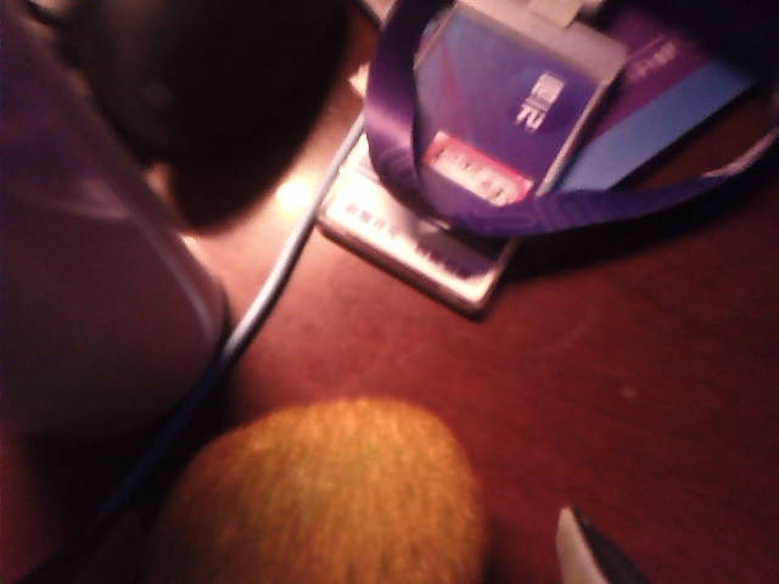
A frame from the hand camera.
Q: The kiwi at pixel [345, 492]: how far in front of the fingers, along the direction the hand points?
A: roughly 0.8 centimetres
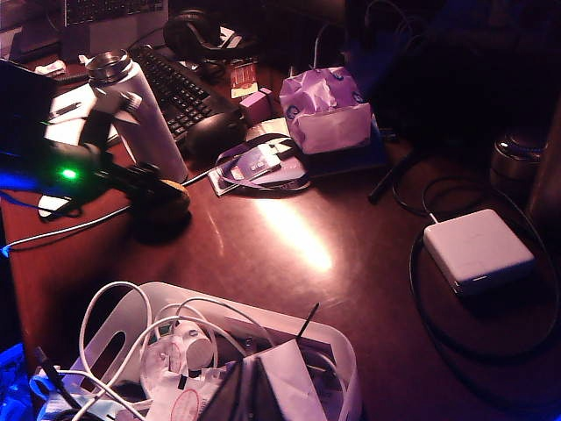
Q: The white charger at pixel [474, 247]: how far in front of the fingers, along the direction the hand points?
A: roughly 26.8 centimetres
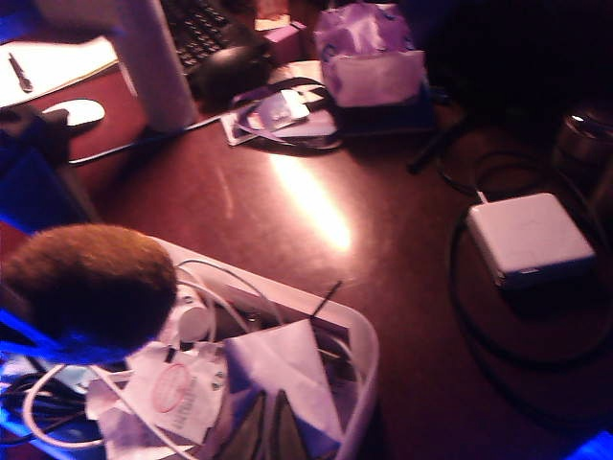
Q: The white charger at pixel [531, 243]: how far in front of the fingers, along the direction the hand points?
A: roughly 25.3 centimetres
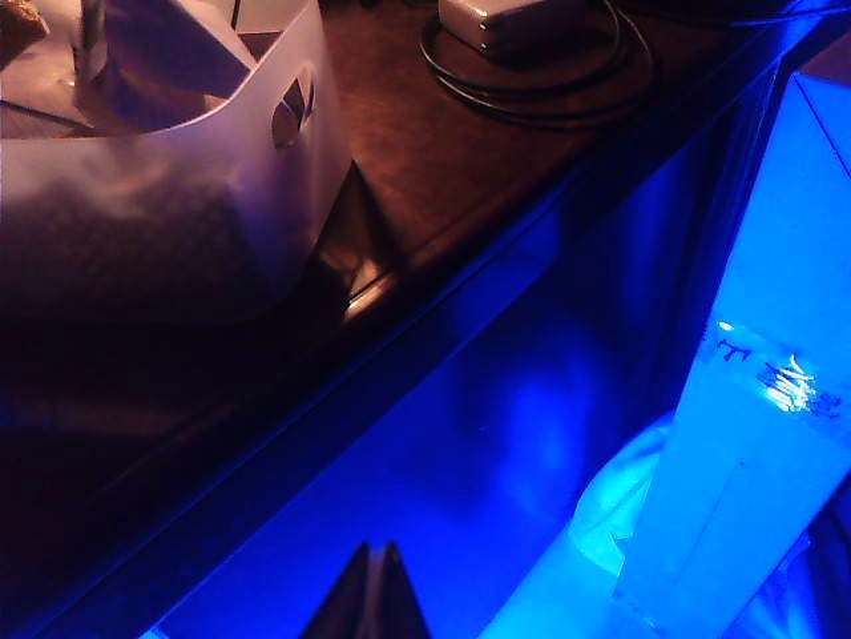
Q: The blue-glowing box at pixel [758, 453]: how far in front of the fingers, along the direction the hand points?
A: roughly 26.6 centimetres
